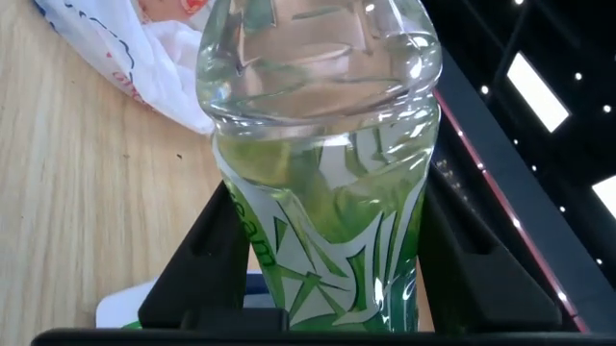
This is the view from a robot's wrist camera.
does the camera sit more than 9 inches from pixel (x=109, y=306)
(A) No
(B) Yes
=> (A)
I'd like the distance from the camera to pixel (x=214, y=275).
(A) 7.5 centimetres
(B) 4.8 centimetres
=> (A)
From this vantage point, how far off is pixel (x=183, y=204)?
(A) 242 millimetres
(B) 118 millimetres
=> (A)
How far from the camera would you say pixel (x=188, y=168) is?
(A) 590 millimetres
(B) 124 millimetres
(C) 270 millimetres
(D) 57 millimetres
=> (C)
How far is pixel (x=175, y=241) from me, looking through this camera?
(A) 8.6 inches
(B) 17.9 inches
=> (A)
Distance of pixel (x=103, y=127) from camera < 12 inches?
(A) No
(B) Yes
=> (B)
